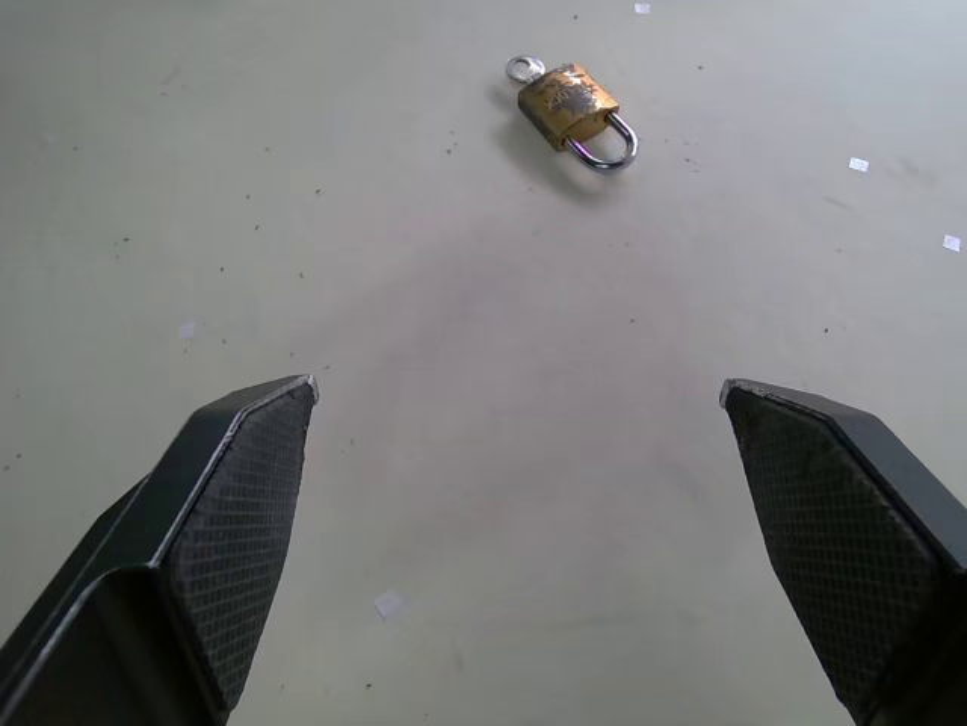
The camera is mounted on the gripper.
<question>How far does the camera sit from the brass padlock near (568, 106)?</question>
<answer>19.2 cm</answer>
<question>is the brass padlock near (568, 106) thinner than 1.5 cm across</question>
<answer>No</answer>
